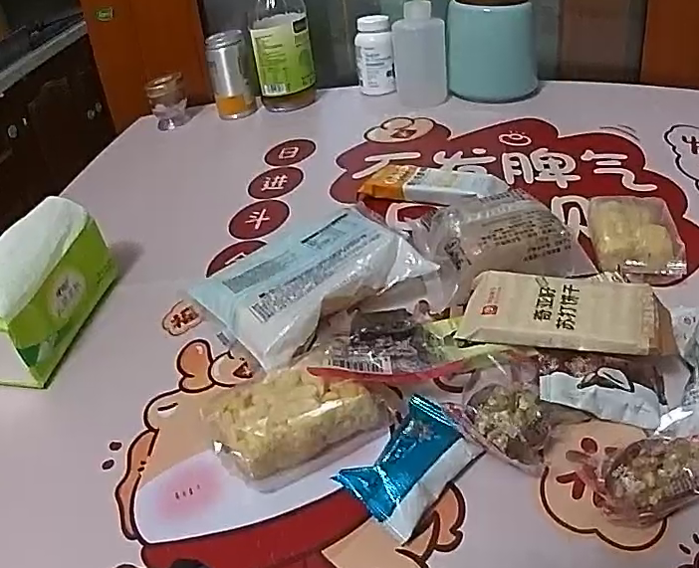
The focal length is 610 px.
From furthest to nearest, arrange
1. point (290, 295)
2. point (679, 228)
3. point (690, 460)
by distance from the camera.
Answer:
point (679, 228) > point (290, 295) > point (690, 460)

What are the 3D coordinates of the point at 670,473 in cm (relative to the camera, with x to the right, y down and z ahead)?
(15.5, 9.0, 25.8)

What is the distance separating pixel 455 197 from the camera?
0.510m

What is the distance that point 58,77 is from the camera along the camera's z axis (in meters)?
1.711

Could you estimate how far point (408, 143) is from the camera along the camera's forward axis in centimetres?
64.0

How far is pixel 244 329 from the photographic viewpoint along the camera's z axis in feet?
1.298

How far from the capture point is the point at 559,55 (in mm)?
794

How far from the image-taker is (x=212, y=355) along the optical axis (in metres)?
0.421

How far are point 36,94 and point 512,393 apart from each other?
5.869 feet

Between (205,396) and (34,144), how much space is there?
156.1cm

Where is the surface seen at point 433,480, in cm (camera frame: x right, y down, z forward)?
(4.1, 9.9, 29.6)

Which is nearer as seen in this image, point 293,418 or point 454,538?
point 454,538

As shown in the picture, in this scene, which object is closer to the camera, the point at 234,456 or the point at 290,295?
the point at 234,456

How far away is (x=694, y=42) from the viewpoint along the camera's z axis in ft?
2.298

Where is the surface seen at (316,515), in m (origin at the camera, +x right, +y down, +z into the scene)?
(-0.020, 0.121, 0.308)

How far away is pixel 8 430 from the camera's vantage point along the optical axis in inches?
15.81

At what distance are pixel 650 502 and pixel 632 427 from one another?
0.070m

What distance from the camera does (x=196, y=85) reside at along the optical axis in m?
0.844

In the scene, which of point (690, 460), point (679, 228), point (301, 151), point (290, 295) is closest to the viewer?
point (690, 460)

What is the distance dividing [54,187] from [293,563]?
1.716 m

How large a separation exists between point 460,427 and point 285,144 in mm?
461

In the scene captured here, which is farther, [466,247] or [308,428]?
[466,247]

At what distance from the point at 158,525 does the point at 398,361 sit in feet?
0.556
